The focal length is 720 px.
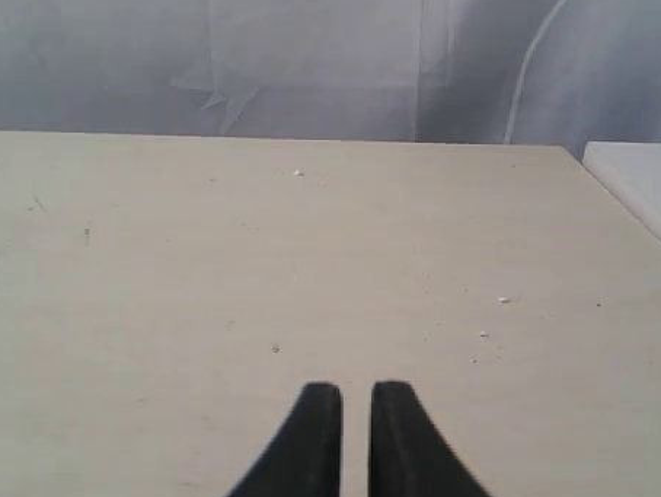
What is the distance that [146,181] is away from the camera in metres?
0.617

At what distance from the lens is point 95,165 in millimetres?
635

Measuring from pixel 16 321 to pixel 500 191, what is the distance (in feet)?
1.358

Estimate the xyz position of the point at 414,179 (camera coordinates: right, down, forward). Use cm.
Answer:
(7.8, -6.4, 66.1)

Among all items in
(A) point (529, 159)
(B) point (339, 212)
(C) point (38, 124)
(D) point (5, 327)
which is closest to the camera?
(D) point (5, 327)

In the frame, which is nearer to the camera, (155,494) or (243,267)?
(155,494)

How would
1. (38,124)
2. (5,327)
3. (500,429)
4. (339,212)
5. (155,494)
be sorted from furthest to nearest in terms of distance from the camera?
(38,124) → (339,212) → (5,327) → (500,429) → (155,494)

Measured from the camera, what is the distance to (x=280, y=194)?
2.017 feet

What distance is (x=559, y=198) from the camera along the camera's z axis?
64.5 centimetres

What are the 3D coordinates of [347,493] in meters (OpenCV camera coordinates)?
(0.008, 0.116, 0.342)

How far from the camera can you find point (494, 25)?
0.773 m

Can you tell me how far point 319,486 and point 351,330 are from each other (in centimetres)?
36.8

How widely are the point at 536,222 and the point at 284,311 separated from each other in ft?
0.830

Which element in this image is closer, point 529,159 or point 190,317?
point 190,317

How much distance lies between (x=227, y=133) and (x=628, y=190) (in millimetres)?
434

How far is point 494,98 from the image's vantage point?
82.2 cm

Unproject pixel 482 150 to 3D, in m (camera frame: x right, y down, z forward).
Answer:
(0.158, -0.101, 0.736)

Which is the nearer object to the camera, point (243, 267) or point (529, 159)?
point (243, 267)

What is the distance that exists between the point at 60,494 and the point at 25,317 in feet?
0.473

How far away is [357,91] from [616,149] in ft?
0.936

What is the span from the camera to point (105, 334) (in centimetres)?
43.0

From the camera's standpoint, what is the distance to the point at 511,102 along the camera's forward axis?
82.7 centimetres

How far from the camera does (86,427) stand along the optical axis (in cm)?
36.5
